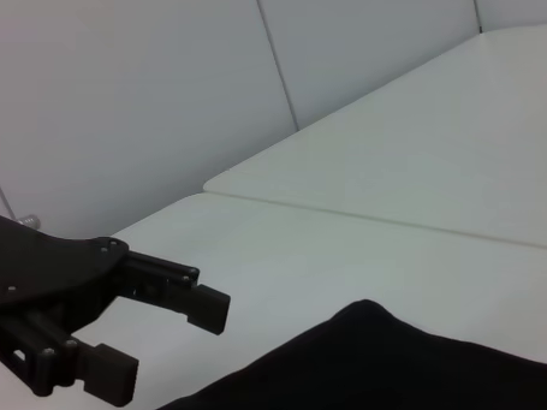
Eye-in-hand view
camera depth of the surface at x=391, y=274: 53.5cm
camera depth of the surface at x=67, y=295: 34.6cm
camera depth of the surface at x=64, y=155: 86.7cm
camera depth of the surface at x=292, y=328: 51.3cm
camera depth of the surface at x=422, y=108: 93.0cm
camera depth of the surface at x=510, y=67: 97.1cm
